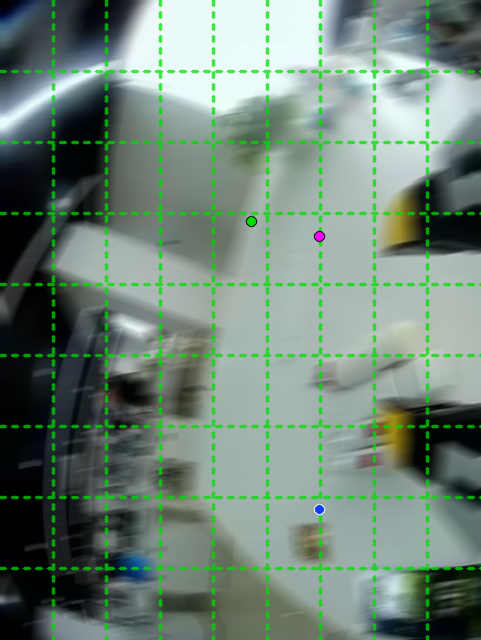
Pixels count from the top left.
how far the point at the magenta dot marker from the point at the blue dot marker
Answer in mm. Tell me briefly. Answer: Close to 510 millimeters.
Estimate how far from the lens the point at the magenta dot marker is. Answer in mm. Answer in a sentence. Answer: Its depth is about 507 millimeters.
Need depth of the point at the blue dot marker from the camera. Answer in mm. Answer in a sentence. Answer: I'd say 260 millimeters.
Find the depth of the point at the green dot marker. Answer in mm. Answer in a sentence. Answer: It's 1199 millimeters away.
